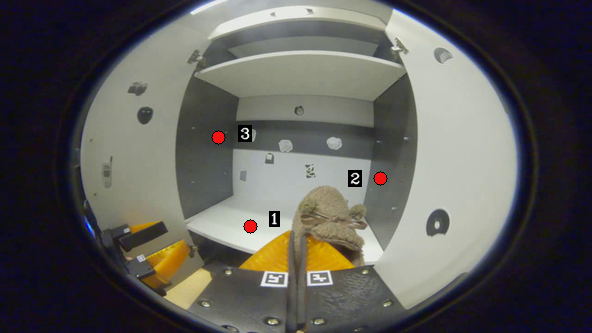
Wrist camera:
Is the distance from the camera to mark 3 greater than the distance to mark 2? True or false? true
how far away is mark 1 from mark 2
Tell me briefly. Approximately 37.3 cm.
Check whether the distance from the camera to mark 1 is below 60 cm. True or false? true
